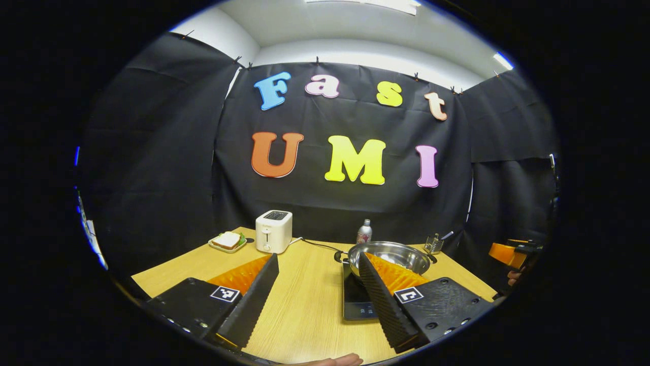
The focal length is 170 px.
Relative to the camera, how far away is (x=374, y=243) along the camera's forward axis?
50.6cm

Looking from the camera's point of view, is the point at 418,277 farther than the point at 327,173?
No

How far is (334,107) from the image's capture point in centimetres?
89.7

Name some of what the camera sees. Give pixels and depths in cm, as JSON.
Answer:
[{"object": "sandwich", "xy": [227, 241], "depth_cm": 52.7}, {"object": "toaster", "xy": [274, 231], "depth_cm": 56.0}, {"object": "bottle", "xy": [364, 232], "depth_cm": 61.0}, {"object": "counter", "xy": [310, 300], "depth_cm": 31.9}]

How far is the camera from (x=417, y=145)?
88.4cm

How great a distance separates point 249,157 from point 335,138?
0.527 meters

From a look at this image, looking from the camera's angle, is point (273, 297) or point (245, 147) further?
point (245, 147)

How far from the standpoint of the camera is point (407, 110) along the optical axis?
0.905 meters

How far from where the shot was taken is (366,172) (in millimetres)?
903

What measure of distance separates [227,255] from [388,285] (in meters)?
0.603

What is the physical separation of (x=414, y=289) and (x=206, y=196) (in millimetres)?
1041

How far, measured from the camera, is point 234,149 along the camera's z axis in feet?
2.870

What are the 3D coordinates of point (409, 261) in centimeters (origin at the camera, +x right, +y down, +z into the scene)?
(27.8, 28.1, 42.7)

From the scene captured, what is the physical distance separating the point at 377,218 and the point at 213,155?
1103mm

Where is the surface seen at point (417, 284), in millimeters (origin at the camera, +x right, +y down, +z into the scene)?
(58, 70, 71)

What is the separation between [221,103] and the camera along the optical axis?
0.803 metres

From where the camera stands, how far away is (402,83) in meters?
0.896

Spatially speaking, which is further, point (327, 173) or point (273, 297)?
point (327, 173)
